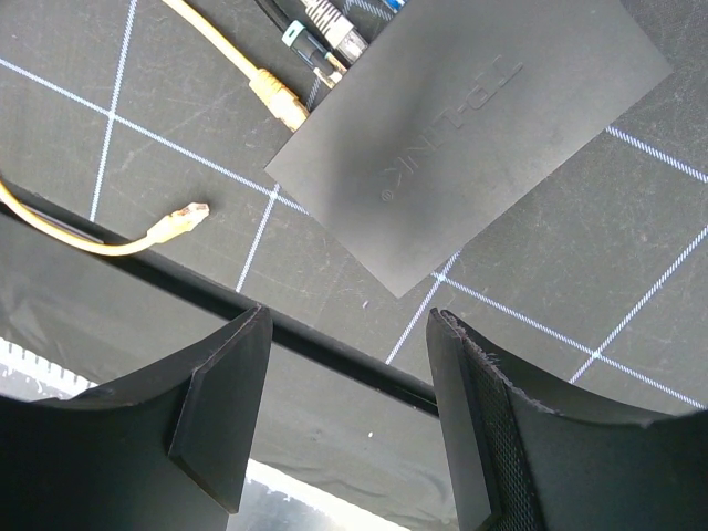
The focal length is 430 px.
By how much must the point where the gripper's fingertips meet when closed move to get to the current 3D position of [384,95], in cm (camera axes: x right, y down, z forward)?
(1.6, -9.5, 4.8)

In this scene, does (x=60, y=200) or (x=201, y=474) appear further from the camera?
(x=60, y=200)

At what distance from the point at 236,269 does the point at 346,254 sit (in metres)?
0.073

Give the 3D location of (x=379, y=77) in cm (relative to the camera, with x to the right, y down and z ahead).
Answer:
(1.1, -8.4, 19.4)

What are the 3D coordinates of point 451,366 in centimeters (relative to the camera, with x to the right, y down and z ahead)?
(2.6, 2.7, 11.5)

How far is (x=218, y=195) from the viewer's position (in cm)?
25.6

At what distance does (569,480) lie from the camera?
5.6cm

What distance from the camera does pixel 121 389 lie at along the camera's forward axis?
0.241 ft

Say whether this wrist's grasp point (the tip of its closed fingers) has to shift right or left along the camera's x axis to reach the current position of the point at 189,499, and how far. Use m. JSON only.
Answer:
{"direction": "left", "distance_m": 0.028}

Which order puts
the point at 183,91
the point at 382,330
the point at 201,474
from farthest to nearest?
1. the point at 382,330
2. the point at 183,91
3. the point at 201,474

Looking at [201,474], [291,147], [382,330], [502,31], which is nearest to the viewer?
[201,474]

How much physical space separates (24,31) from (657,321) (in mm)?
388

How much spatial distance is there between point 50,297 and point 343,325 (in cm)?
21.0

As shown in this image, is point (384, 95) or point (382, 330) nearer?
point (384, 95)

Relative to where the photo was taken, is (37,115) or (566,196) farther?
(37,115)

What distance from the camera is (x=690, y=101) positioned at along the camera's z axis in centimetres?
19.9

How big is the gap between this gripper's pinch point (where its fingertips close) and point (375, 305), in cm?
12.0

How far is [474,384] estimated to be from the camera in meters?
0.095

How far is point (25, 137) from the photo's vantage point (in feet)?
0.858

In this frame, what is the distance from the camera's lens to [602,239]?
230mm

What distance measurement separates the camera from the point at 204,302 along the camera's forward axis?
291mm

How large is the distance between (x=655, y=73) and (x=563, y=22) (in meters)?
0.043

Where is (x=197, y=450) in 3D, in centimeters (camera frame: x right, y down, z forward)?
(-3.0, 3.5, 8.2)

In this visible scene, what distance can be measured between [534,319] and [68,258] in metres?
0.304

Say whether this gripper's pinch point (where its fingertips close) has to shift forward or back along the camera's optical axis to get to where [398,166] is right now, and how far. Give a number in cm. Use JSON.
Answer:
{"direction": "forward", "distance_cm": 5.8}

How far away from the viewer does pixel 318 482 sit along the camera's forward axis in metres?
0.331

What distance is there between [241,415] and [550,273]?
7.60 inches
